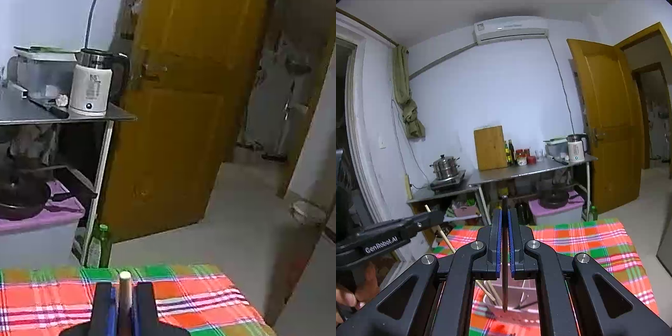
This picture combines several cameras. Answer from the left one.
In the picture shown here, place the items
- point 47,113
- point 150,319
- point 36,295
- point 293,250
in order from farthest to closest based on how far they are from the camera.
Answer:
point 293,250
point 47,113
point 36,295
point 150,319

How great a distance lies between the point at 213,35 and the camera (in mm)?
1836

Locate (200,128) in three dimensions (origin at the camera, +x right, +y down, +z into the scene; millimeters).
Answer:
(174, -207, 2063)

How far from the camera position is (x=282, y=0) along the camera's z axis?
3448mm

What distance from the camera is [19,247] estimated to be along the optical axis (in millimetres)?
1397

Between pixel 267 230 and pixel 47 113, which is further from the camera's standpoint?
pixel 267 230

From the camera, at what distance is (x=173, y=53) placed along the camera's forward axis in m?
1.709

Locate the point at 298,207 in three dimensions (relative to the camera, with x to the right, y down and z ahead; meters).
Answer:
(1.026, 0.293, 2.933)

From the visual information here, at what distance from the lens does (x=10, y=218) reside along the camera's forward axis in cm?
136.5

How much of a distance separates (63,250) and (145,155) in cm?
58.7

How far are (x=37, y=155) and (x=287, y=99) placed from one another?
10.197 feet

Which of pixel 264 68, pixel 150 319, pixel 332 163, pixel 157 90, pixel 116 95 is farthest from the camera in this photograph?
pixel 264 68

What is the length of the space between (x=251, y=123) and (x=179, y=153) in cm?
201.7

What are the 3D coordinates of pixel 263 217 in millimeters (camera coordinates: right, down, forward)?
(698, 349, 2767)

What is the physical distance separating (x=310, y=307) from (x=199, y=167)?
109.6cm

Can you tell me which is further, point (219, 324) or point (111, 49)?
point (111, 49)

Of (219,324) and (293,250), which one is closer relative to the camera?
(219,324)

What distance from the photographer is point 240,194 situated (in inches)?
120.68

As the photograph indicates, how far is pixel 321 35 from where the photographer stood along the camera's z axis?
10.888ft

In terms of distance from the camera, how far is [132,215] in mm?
1951

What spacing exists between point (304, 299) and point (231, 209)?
4.706 feet

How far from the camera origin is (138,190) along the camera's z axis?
74.92 inches

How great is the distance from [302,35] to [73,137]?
275.9 cm
